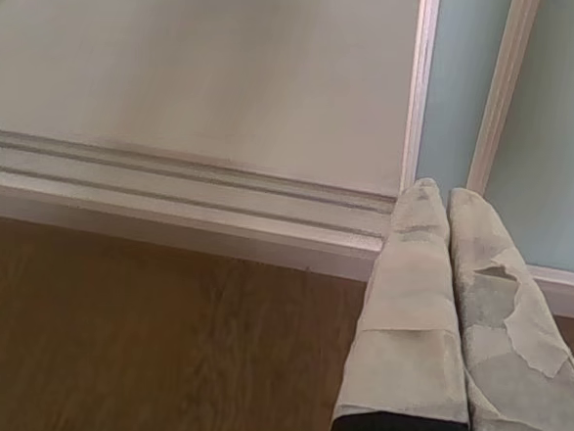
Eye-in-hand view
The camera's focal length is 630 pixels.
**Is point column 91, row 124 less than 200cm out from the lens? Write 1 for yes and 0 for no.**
1

